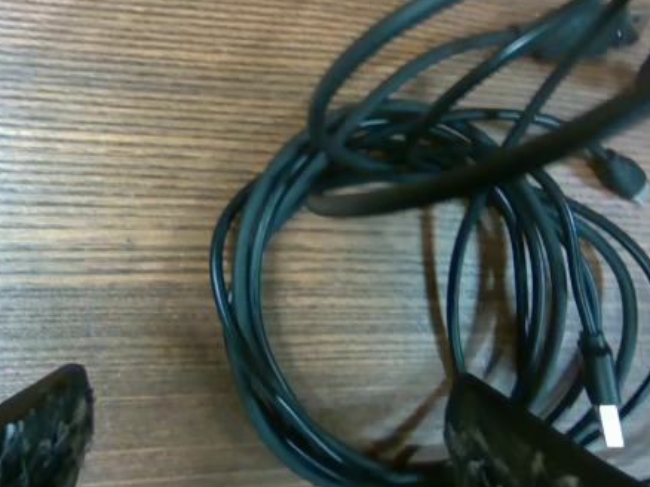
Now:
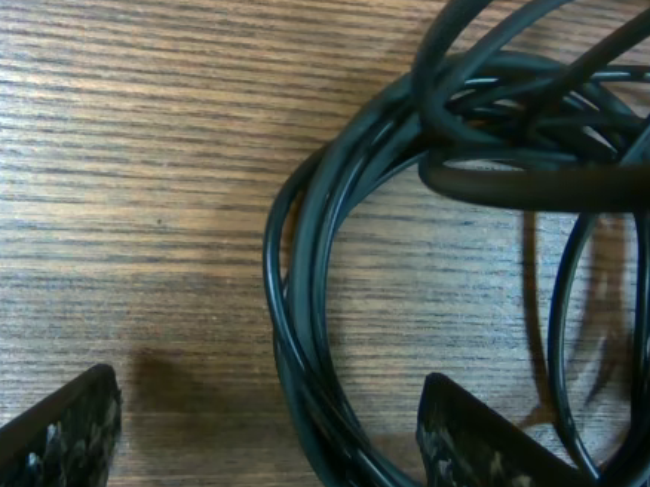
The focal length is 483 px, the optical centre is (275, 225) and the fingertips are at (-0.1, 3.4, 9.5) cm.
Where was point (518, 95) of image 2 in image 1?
[406, 132]
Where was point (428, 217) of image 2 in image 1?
[344, 229]
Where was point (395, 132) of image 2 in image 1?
[308, 164]
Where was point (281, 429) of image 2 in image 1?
[234, 406]
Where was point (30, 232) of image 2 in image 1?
[25, 253]
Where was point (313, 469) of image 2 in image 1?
[260, 436]
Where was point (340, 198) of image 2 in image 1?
[268, 217]
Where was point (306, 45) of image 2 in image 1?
[240, 99]
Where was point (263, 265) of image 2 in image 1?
[210, 272]
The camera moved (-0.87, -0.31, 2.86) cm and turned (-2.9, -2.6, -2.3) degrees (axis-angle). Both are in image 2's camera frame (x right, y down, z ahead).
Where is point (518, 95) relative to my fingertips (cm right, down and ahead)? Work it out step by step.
Same point in image 1: (406, 132)
Lens distortion: small
With the camera's turn undone = (406, 132) rotated by (2.9, 2.6, 2.3) degrees = (436, 111)
Disparity in x = 436 − 518 = -82 px
Pixels from centre = 436 − 275 = 161 px
Depth = (focal length × move right − pixels from centre × move ahead) ÷ disparity = (483 × (-0.87) − 161 × 2.86) ÷ (-82) = (-420.21 − 460.46) ÷ (-82) = -880.67 ÷ (-82) = 10.7 cm
Right of the camera = (x − centre x) × depth ÷ focal length = (518 − 275) × 10.7 ÷ 483 = 5.4 cm
Down from the camera = (y − centre y) × depth ÷ focal length = (95 − 225) × 10.7 ÷ 483 = -2.9 cm
From the fingertips = (right, down, depth) − fingertips = (5.4, -2.9, 10.7) − (-0.1, 3.4, 9.5) = (5.5, -6.3, 1.2) cm
Is that point where the fingertips would close? no
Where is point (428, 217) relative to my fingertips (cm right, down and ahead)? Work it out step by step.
Same point in image 1: (344, 229)
Lens distortion: small
With the camera's turn undone = (344, 229) rotated by (2.9, 2.6, 2.3) degrees = (367, 208)
Disparity in x = 367 − 428 = -61 px
Pixels from centre = 367 − 275 = 92 px
Depth = (focal length × move right − pixels from centre × move ahead) ÷ disparity = (483 × (-0.87) − 92 × 2.86) ÷ (-61) = (-420.21 − 263.12) ÷ (-61) = -683.33 ÷ (-61) = 11.2 cm
Right of the camera = (x − centre x) × depth ÷ focal length = (428 − 275) × 11.2 ÷ 483 = 3.5 cm
Down from the camera = (y − centre y) × depth ÷ focal length = (217 − 225) × 11.2 ÷ 483 = -0.2 cm
From the fingertips = (right, down, depth) − fingertips = (3.5, -0.2, 11.2) − (-0.1, 3.4, 9.5) = (3.6, -3.6, 1.7) cm
Is that point where the fingertips would close? no
